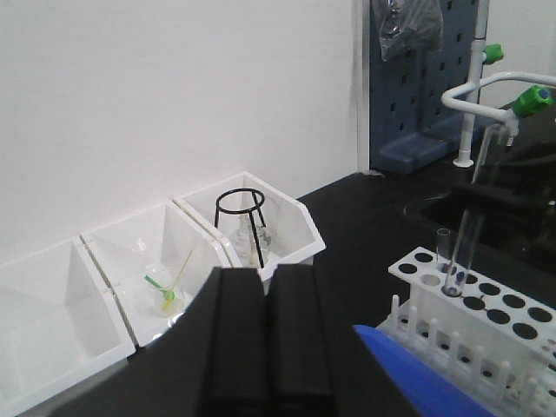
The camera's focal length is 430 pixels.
distance from camera to pixel (380, 354):
0.534 m.
range to pixel (109, 371):
0.533 m.
measured depth of pixel (23, 296):
0.655 m.
